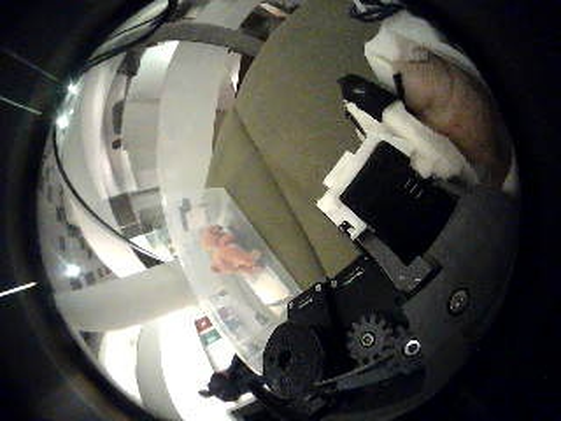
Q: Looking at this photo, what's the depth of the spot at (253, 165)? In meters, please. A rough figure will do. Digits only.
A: 0.28
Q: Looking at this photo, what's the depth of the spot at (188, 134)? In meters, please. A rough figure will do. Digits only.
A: 2.59
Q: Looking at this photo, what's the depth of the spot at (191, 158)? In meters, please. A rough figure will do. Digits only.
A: 2.97
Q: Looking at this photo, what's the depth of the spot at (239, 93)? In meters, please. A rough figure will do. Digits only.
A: 0.26
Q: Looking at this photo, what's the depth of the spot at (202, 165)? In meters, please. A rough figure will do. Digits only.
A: 3.31
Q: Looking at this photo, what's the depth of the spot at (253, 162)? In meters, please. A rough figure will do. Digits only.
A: 0.28
